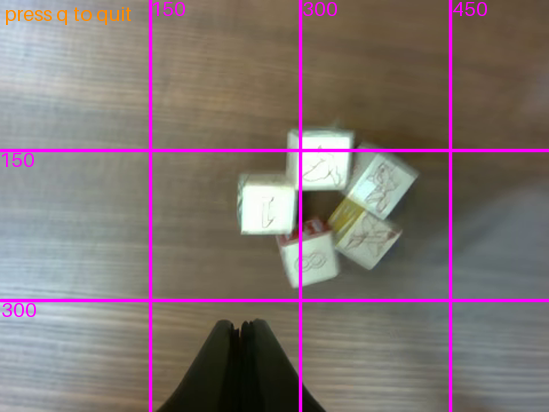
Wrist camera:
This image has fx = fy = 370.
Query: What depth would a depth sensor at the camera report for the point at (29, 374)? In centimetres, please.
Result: 25.5 centimeters
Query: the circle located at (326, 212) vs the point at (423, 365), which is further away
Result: the point at (423, 365)
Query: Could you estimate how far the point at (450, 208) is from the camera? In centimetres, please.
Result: 26.2 centimeters
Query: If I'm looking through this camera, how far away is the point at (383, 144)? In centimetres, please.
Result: 23.9 centimeters
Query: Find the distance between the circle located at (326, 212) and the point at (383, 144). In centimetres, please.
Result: 5.6 centimeters
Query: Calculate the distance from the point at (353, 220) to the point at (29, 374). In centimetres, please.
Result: 25.5 centimeters
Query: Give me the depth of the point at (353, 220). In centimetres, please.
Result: 22.3 centimeters
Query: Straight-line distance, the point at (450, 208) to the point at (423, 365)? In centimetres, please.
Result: 13.5 centimeters
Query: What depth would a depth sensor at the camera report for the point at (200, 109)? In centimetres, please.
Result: 21.4 centimeters
